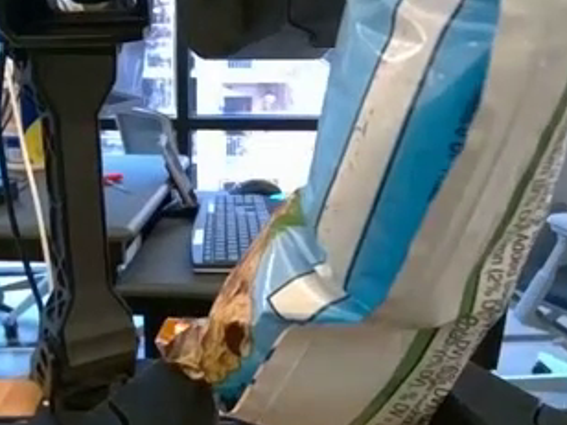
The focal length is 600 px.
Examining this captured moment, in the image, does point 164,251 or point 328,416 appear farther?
point 164,251

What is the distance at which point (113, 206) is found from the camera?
1.040 m

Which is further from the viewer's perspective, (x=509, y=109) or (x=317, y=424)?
(x=317, y=424)

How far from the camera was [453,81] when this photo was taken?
2.49 inches

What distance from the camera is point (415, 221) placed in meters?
0.070

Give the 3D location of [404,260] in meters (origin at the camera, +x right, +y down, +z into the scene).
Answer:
(0.014, 0.006, 0.071)

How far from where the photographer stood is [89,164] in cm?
48.0

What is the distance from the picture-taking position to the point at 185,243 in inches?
41.30

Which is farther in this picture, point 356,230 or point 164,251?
point 164,251

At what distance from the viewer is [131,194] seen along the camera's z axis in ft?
3.702

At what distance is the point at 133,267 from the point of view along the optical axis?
931 millimetres

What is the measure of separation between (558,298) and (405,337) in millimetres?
2360

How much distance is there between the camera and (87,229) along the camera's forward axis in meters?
0.490

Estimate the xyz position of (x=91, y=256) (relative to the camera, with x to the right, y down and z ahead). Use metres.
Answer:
(-0.165, 0.038, 0.496)

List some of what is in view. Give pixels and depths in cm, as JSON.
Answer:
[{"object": "snack bag", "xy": [429, 192], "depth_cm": 6.8}]

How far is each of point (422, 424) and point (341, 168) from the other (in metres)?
0.038

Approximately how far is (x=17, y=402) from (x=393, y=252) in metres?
0.700
